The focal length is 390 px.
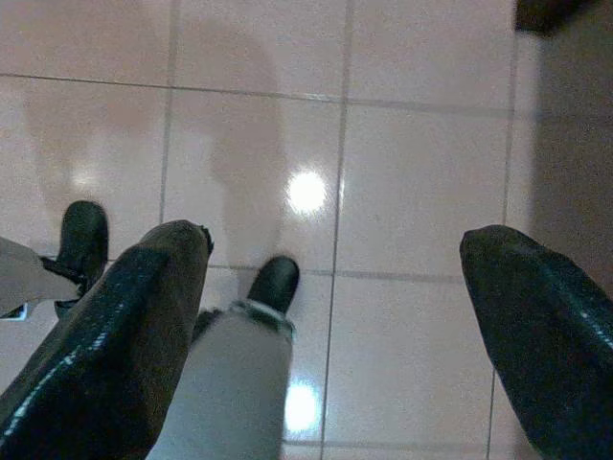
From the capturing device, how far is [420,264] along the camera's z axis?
646mm

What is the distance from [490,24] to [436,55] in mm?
107

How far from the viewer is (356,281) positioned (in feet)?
2.111

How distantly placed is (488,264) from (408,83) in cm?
61.6

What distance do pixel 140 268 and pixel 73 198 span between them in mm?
654

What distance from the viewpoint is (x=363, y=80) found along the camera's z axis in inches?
25.08

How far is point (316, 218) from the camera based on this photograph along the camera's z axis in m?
0.641

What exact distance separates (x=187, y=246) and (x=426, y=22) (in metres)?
0.690

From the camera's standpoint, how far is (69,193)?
618 millimetres

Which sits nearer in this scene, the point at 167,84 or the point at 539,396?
the point at 539,396

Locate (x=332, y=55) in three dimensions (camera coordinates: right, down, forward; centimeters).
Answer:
(4.3, -27.6, 63.5)

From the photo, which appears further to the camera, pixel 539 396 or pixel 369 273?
pixel 369 273

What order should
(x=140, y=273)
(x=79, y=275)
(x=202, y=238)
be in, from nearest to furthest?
(x=140, y=273)
(x=202, y=238)
(x=79, y=275)

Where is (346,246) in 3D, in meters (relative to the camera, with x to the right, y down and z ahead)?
(0.066, 0.037, 0.643)

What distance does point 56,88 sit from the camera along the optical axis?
0.615 meters

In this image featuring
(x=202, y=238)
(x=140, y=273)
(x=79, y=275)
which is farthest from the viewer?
(x=79, y=275)

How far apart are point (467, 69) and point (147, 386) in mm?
707

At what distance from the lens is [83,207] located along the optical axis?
0.620 metres

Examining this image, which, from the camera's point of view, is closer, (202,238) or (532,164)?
(202,238)

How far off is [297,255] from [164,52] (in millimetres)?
392

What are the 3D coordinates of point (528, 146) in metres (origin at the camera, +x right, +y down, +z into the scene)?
(0.370, -0.130, 0.646)

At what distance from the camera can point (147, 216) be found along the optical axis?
0.624 meters

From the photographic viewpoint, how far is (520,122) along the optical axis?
646mm
